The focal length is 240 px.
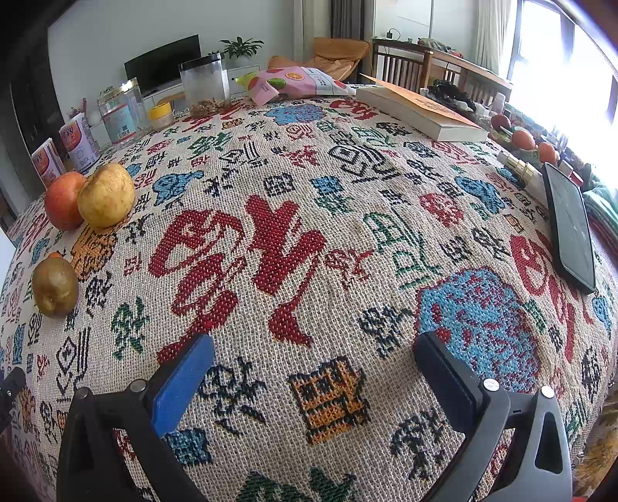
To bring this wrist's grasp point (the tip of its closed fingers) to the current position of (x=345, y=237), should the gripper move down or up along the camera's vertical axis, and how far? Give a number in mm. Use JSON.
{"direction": "up", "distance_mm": 55}

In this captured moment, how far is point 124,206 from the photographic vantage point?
16.3 cm

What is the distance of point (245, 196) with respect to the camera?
0.179 metres

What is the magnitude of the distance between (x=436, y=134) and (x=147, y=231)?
343mm

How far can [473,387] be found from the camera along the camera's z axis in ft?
0.196

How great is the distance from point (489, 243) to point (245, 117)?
0.356 metres

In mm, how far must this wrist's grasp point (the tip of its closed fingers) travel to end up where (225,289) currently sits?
56

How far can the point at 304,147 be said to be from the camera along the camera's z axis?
22.5cm

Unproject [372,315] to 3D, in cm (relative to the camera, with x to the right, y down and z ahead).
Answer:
(3.1, 2.6, 12.0)

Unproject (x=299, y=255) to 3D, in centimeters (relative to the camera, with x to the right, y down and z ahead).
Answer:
(-0.8, -0.6, 14.4)

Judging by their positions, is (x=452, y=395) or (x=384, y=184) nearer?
(x=452, y=395)

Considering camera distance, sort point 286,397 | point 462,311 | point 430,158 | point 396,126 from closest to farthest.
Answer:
point 286,397 < point 462,311 < point 430,158 < point 396,126

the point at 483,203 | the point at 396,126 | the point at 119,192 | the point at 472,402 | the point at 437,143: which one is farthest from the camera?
the point at 396,126

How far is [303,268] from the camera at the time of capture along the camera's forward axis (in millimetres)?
139

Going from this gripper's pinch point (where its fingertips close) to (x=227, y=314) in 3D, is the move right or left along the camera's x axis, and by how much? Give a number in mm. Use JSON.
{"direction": "left", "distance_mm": 47}

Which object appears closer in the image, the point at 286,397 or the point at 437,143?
the point at 286,397

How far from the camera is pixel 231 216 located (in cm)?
16.7

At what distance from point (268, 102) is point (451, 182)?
34.1 centimetres

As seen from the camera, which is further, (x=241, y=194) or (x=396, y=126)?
(x=396, y=126)

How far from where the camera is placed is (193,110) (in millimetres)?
325

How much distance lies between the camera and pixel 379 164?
0.660 ft

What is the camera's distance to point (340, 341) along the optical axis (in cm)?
11.2

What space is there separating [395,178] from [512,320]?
0.488ft

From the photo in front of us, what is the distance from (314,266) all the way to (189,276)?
0.258 feet

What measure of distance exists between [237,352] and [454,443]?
11.9 cm

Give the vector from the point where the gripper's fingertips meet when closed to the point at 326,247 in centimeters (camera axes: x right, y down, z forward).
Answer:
(0.7, -4.8, 1.9)

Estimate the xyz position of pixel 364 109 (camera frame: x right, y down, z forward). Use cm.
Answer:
(8.3, -25.1, 31.7)
